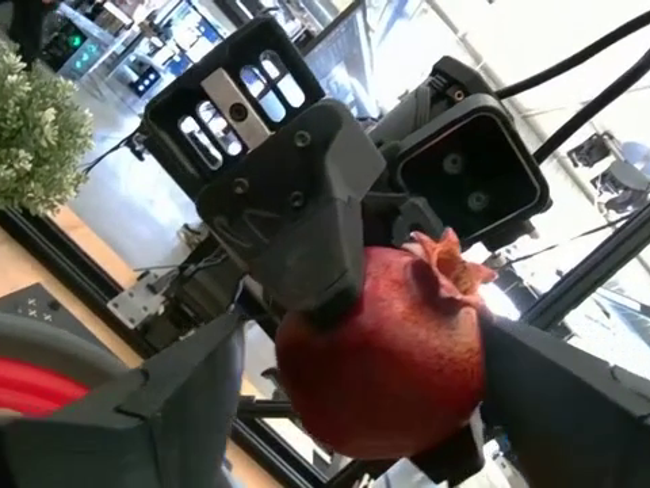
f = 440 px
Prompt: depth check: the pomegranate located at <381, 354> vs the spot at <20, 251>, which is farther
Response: The spot at <20, 251>

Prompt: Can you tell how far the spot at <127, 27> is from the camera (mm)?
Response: 4366 millimetres

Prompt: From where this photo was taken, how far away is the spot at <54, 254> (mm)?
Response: 599 millimetres

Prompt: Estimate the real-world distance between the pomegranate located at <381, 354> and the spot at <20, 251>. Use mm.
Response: 639 millimetres

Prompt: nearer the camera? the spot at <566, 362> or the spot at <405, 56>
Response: The spot at <566, 362>

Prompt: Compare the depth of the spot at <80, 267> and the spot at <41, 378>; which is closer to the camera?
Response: The spot at <41, 378>

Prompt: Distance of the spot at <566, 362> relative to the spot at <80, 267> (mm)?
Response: 680 millimetres

